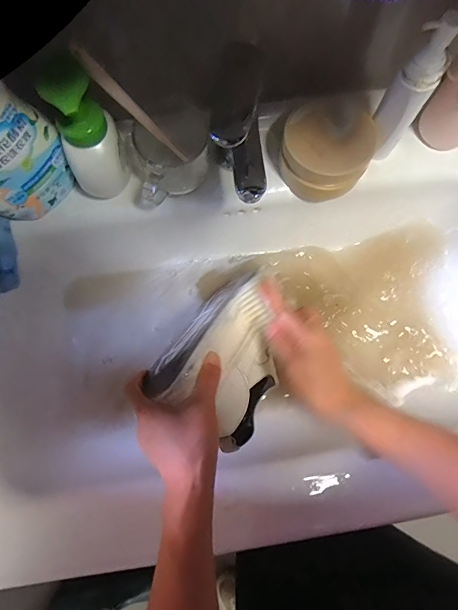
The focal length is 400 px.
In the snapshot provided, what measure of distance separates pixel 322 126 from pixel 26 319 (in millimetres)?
427

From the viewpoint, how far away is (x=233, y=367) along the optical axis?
413 millimetres

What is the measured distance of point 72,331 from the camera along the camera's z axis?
1.727 ft

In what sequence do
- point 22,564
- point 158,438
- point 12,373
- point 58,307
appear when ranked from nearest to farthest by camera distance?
1. point 158,438
2. point 22,564
3. point 12,373
4. point 58,307

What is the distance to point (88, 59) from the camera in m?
0.36

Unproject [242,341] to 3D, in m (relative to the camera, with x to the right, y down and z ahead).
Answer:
(0.015, 0.040, 0.429)

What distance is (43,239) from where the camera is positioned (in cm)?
50.8

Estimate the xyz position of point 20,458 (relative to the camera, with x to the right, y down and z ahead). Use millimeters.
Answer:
(-233, 172, 442)

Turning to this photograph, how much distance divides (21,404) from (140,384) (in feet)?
0.58

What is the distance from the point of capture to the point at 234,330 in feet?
1.40

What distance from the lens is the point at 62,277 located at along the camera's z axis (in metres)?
0.52

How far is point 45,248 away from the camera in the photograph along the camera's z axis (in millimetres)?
511

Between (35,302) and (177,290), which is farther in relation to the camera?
(177,290)

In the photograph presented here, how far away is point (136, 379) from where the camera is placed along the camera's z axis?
1.317 feet

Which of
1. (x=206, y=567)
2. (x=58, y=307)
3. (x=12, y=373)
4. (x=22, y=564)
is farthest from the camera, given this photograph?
(x=58, y=307)

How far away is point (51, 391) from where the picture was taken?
0.49 meters

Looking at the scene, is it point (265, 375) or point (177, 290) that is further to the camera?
point (177, 290)

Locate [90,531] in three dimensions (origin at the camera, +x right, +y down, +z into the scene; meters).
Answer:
(-0.151, 0.246, 0.429)

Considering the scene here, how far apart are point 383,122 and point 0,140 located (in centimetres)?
39.6

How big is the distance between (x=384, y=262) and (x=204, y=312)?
0.934 ft

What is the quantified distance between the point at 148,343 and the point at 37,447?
0.18 m

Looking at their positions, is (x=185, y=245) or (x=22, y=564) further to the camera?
(x=185, y=245)

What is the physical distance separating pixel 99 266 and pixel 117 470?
0.866 feet
